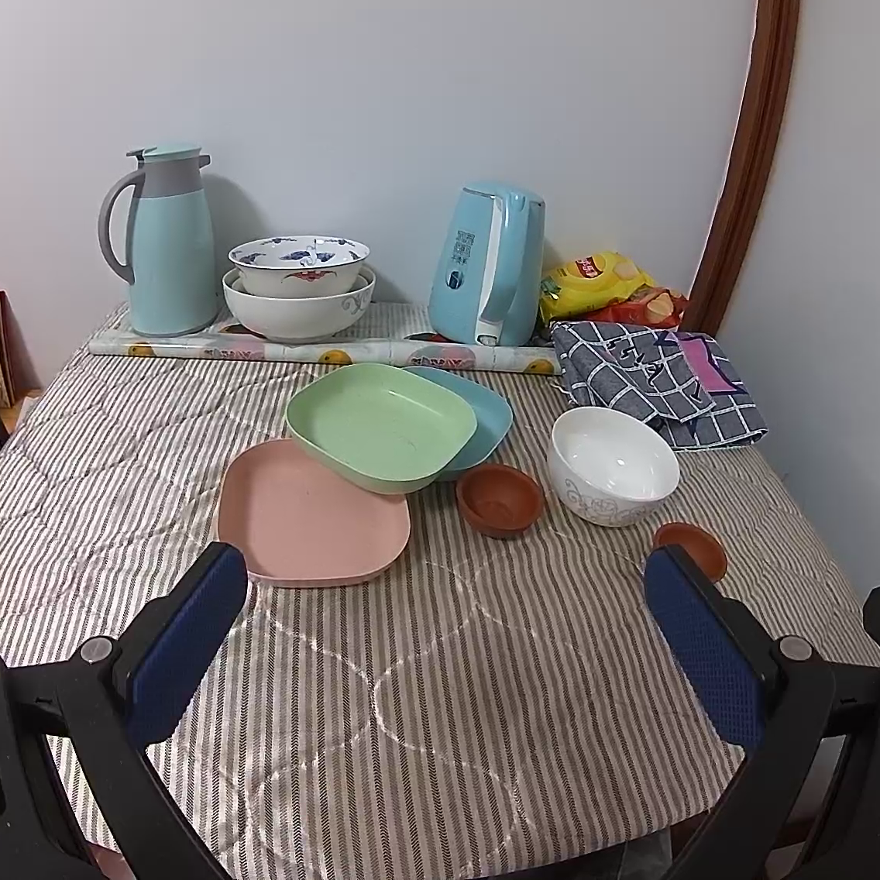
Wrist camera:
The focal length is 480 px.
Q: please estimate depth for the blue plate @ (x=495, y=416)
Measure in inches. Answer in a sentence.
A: The distance from the camera to the blue plate @ (x=495, y=416) is 18.6 in.
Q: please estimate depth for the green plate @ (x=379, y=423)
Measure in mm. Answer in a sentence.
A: The green plate @ (x=379, y=423) is at a depth of 413 mm.
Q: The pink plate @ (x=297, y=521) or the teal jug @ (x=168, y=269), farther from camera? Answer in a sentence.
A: Of the pink plate @ (x=297, y=521) and the teal jug @ (x=168, y=269), the one with the larger depth is the teal jug.
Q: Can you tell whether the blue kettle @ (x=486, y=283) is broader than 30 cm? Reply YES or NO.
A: NO
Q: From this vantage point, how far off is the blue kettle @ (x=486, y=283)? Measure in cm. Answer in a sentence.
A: Along the camera's viewing axis, the blue kettle @ (x=486, y=283) is 54.9 cm out.
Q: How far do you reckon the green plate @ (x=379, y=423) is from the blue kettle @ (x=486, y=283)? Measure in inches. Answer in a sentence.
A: A string stretched from the green plate @ (x=379, y=423) to the blue kettle @ (x=486, y=283) would measure 9.3 in.
